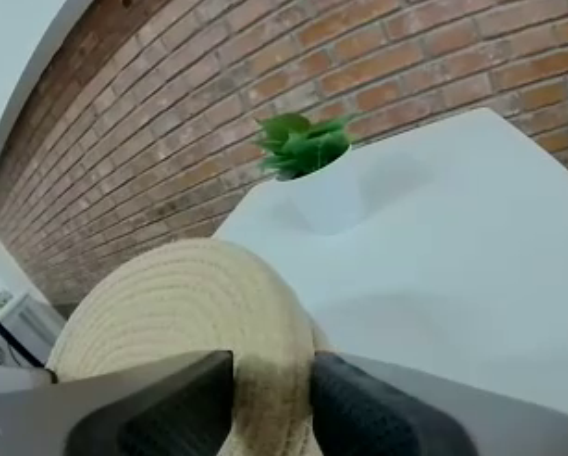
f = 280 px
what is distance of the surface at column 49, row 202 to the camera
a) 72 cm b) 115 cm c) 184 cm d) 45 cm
b)

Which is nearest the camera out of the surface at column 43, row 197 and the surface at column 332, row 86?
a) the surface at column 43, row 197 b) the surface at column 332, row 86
b)

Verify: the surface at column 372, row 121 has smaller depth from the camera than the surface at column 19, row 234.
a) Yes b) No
a)

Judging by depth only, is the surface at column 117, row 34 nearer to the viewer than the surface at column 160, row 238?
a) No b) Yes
b)

